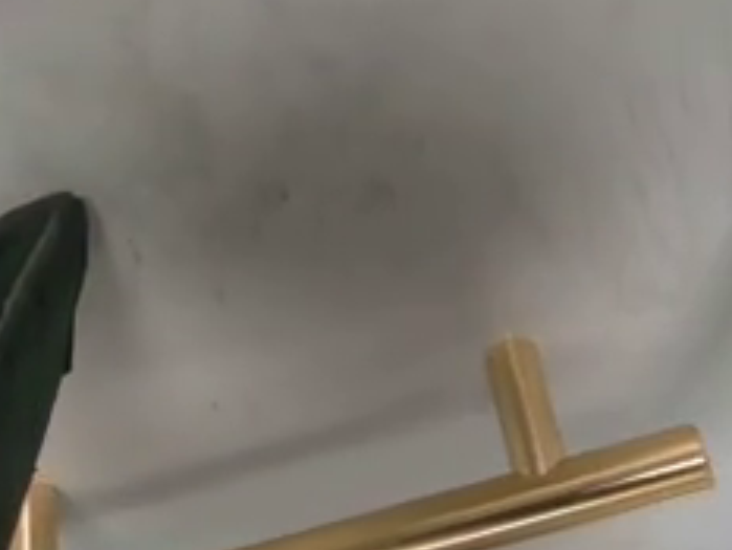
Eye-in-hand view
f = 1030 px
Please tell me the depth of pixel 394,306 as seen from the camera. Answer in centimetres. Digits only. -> 16.2
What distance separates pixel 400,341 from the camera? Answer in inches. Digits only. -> 6.7
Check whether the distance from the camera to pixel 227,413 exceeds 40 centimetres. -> no
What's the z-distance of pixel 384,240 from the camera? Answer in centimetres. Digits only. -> 15.0
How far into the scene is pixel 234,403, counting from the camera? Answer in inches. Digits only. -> 6.9
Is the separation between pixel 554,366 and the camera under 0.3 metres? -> yes
